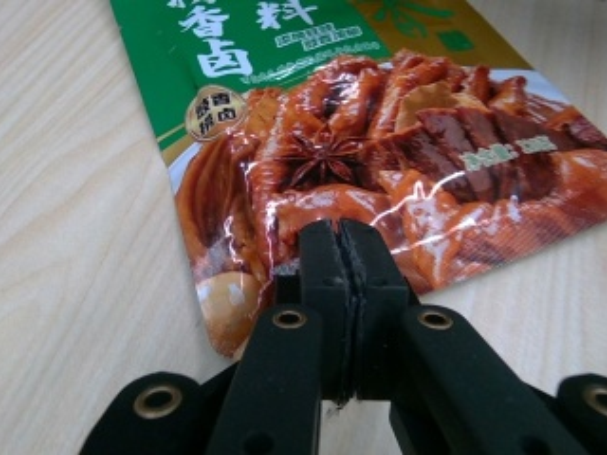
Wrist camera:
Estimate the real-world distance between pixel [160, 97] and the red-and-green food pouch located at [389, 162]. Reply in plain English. About 94 mm, straight-line.
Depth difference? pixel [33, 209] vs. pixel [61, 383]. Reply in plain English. Pixel [33, 209] is farther by 28 mm.
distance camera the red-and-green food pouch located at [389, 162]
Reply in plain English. Roughly 142 mm from the viewpoint.
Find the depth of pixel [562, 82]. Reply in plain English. Maybe 180 mm.
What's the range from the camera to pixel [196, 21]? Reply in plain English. Roughly 180 mm from the viewpoint.
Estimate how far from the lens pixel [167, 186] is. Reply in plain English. I'd estimate 149 mm.
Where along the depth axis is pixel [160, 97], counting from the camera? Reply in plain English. Roughly 163 mm.
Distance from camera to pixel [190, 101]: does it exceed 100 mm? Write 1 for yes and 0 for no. 1
